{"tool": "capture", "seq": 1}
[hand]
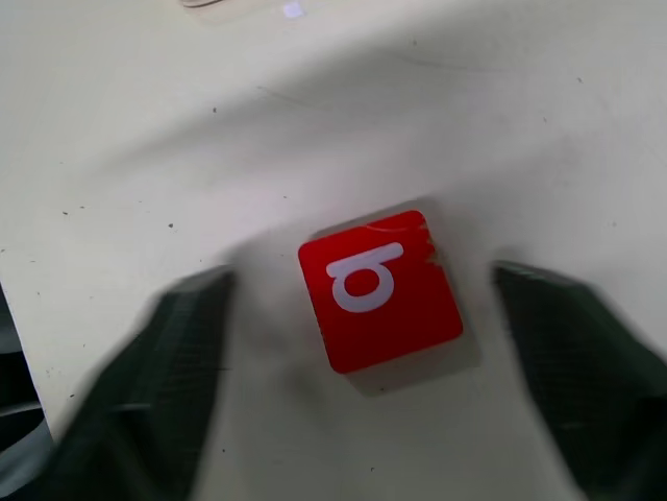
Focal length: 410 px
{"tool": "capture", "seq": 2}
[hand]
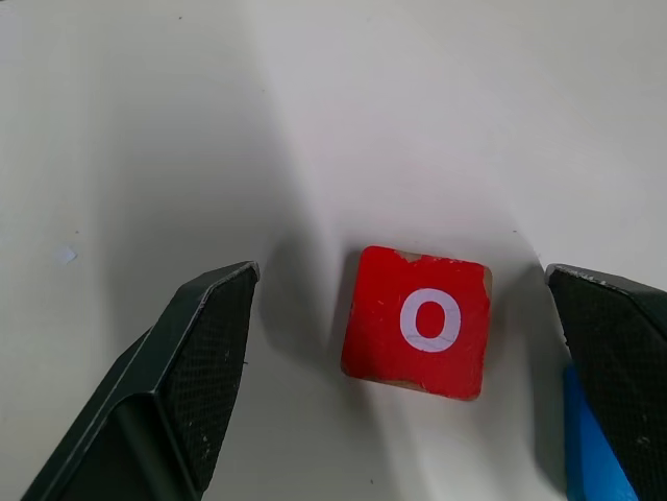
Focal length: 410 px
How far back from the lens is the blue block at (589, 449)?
About 8.8 cm.

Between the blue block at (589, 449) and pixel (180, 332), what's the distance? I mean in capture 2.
About 8.9 cm.

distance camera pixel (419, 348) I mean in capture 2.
About 9.5 cm.

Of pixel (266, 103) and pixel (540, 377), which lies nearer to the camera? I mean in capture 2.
Pixel (540, 377).

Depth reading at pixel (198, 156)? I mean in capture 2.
About 13.1 cm.

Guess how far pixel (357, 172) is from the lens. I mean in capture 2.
About 12.0 cm.

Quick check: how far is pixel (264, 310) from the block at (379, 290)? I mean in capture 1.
About 3.4 cm.

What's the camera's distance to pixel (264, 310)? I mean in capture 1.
About 11.3 cm.

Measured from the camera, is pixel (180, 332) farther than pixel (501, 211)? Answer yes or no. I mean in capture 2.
No.

